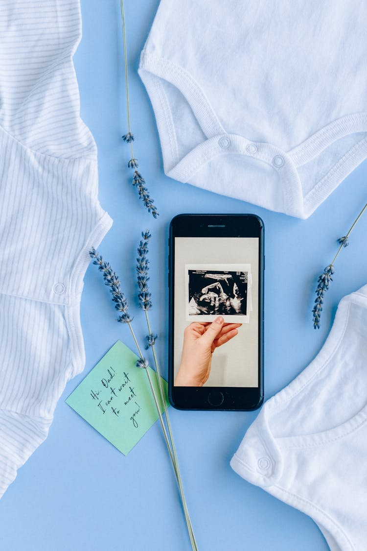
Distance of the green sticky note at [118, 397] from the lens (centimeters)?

43.8

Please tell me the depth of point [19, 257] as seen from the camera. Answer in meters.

0.419

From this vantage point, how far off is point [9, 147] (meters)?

0.416

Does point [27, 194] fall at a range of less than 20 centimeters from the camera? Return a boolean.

false

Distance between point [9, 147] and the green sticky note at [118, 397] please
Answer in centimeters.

18.8

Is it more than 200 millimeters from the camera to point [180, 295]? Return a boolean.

true

